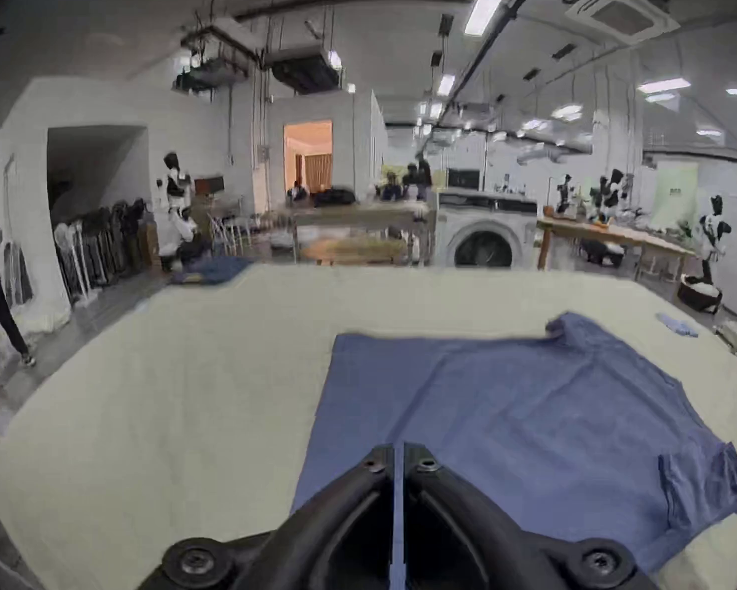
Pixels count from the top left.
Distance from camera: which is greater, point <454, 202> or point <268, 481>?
point <454, 202>
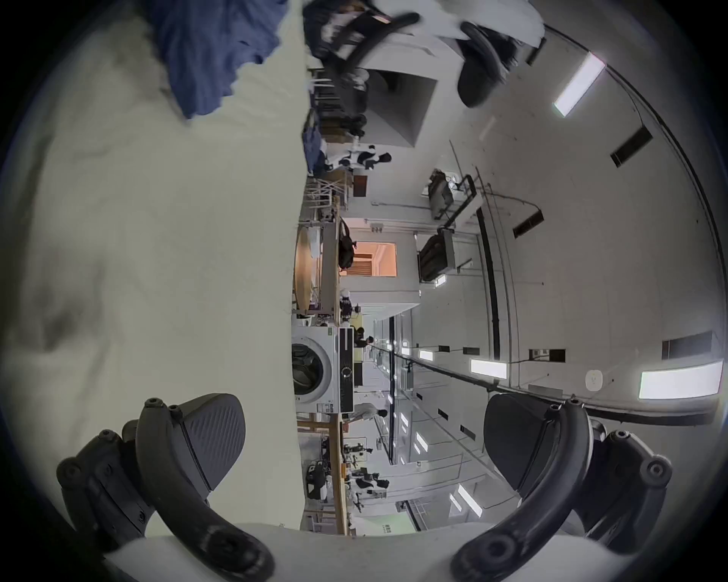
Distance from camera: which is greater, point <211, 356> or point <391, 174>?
point <391, 174>
